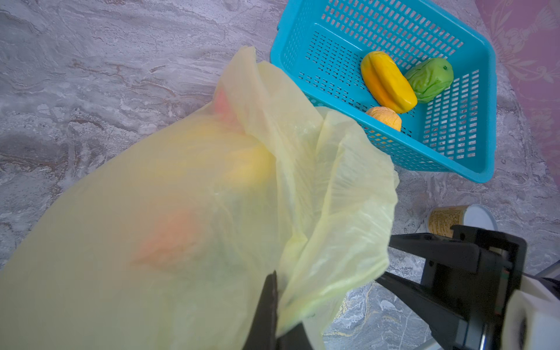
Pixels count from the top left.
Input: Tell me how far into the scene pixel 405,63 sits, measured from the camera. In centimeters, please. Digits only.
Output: 40.5
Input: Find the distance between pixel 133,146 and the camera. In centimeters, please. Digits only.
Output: 26.7
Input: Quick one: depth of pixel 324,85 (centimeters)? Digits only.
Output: 37.0
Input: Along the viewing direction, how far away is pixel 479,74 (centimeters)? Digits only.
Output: 34.0
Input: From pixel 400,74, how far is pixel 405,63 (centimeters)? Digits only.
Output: 7.9
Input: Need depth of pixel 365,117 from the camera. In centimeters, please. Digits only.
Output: 24.6
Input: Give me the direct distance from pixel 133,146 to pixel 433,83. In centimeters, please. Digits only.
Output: 50.1
